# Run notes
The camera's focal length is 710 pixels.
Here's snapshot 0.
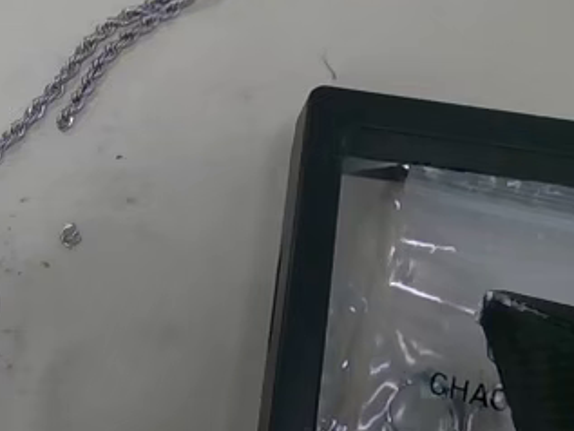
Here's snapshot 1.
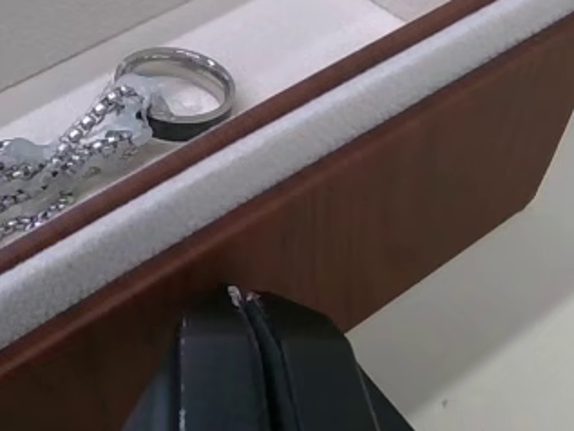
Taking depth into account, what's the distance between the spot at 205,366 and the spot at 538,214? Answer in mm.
104 millimetres
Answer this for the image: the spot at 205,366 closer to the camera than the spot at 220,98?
yes
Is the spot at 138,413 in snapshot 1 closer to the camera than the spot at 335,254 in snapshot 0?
yes
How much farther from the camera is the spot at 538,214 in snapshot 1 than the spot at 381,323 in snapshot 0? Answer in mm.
40 millimetres
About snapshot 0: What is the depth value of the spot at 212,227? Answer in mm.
117 millimetres
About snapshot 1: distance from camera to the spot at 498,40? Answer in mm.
113 millimetres
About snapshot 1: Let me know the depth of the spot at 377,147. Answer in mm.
100 millimetres
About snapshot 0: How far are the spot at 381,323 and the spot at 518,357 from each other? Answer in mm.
21 millimetres
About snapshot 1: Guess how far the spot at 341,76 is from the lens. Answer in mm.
97 millimetres
